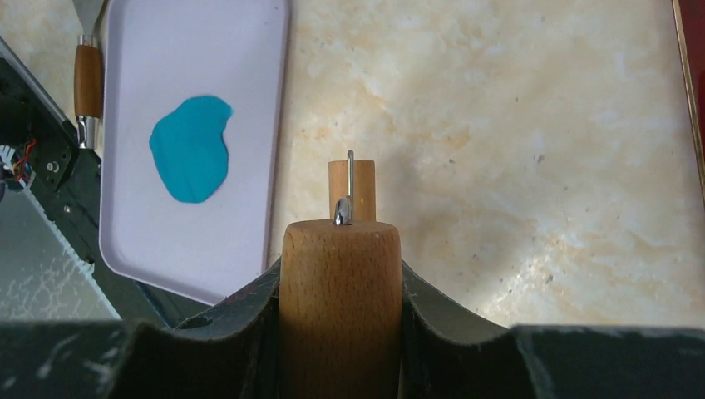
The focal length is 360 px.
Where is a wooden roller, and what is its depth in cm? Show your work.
Position in the image: (341, 259)
Opposite edges: (279, 308), (401, 307)
Span in the image = √((401 − 279)² + (308 − 307)²) = 122 px
True span ≈ 2.8 cm
Distance = focal length × true span / span in the image = 360 × 2.8 / 122 = 8.3 cm
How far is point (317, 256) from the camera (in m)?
0.09
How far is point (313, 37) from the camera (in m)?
0.30
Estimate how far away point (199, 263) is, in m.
0.37
